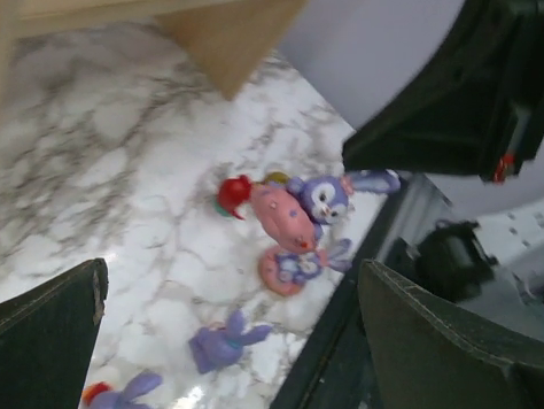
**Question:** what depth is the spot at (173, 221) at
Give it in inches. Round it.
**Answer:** around 19 inches

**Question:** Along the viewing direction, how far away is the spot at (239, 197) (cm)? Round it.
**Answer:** around 50 centimeters

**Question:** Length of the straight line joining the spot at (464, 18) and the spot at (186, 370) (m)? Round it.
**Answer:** around 0.35 meters

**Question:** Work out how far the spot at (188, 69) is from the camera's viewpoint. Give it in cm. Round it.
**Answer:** around 63 centimeters

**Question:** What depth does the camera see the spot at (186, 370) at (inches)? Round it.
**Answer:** around 16 inches

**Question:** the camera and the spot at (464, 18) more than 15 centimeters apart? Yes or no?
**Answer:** yes

